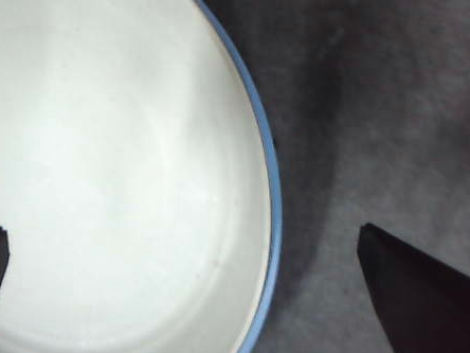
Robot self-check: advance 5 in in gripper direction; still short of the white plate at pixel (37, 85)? no
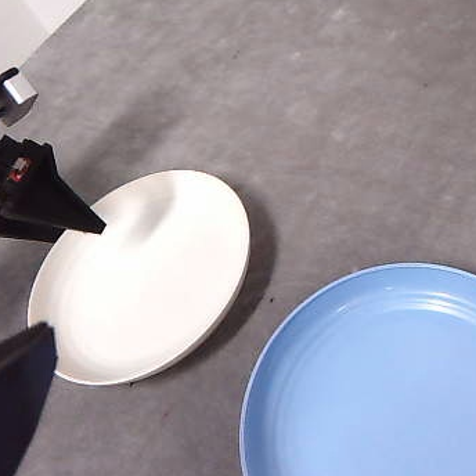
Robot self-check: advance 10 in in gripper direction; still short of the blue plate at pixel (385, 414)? no
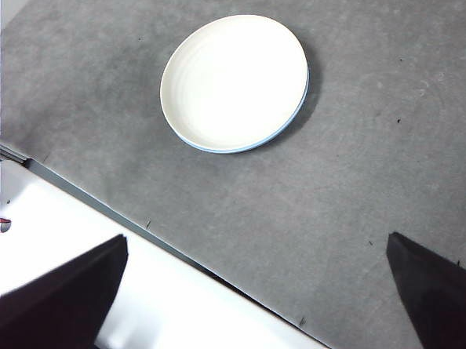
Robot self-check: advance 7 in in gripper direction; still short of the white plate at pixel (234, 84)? yes
